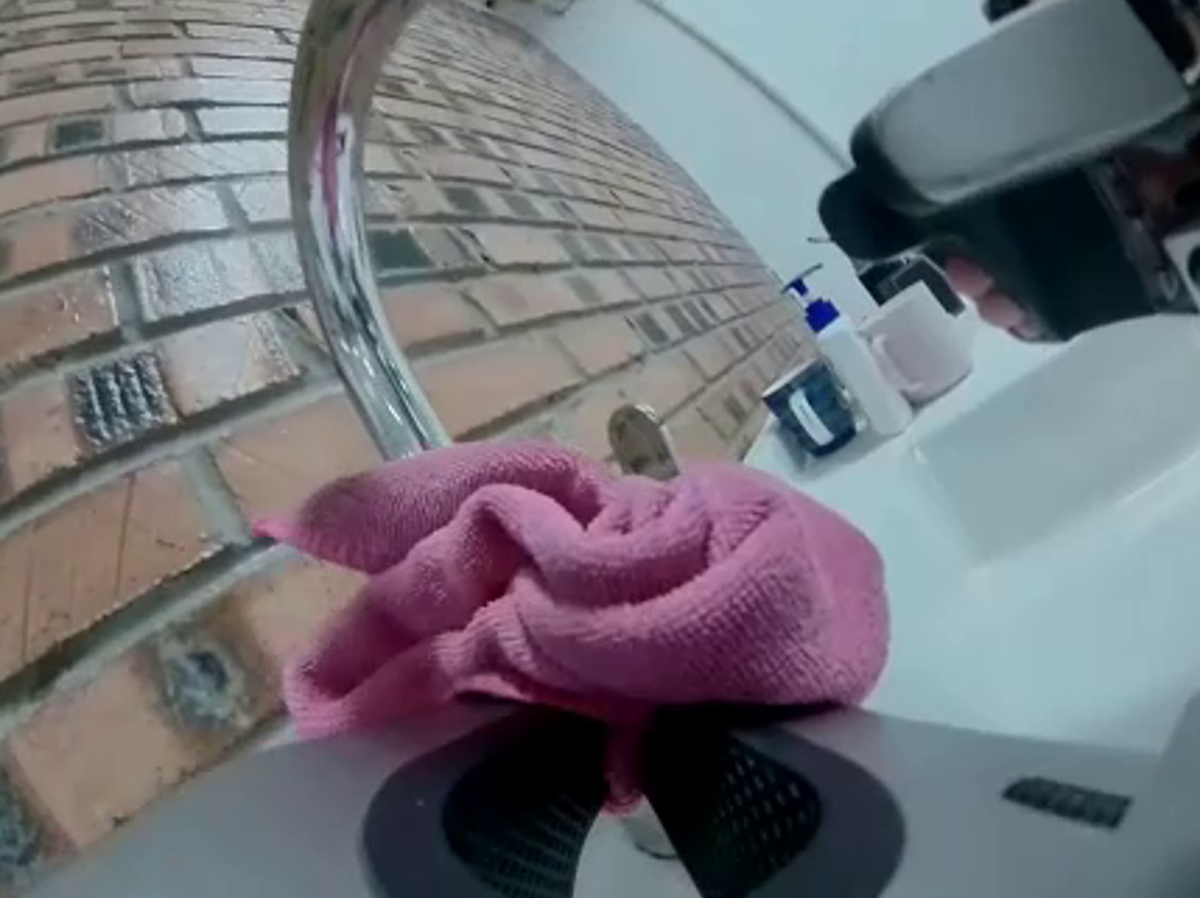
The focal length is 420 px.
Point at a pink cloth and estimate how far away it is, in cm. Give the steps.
Position in the image: (538, 577)
Edge pixels: (569, 450), (575, 708)
Size in the image = √((575 - 569)² + (708 - 450)²) = 258 px
Real size ≈ 6.1 cm
Depth = focal length · real size / size in the image = 420 · 6.1 / 258 = 9.9 cm
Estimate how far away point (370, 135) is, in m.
0.303
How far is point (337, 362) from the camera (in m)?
0.118
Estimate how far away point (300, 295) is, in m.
0.197
